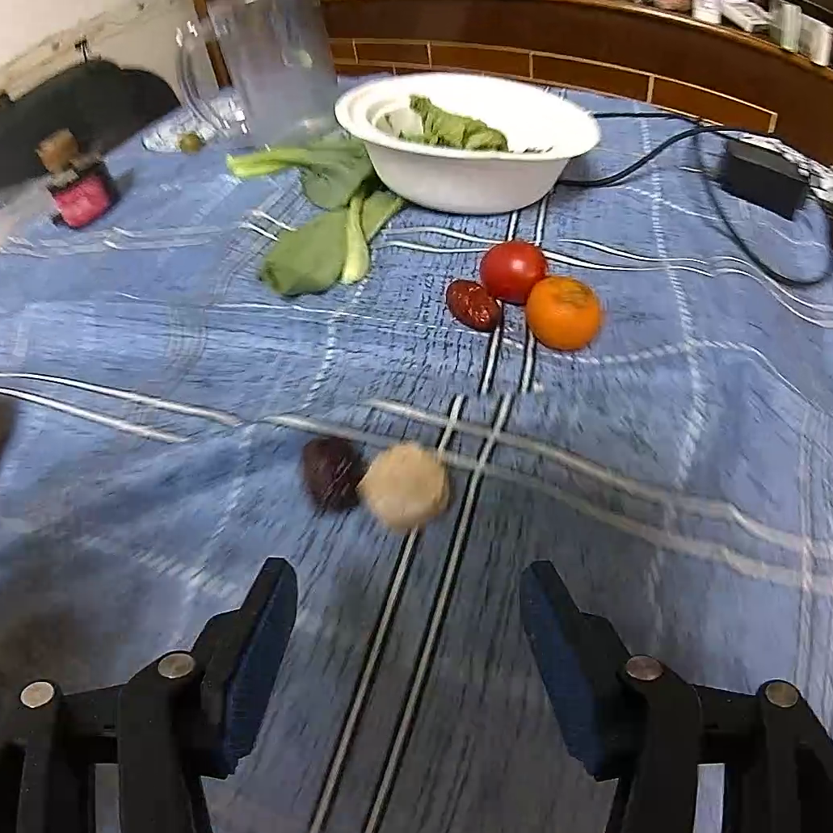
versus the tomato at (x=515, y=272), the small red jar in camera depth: farther
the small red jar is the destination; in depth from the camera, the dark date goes farther
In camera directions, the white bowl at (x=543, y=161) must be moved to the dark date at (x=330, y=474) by 4 in to the left, 6 in down and 2 in back.
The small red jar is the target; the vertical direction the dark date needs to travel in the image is up.
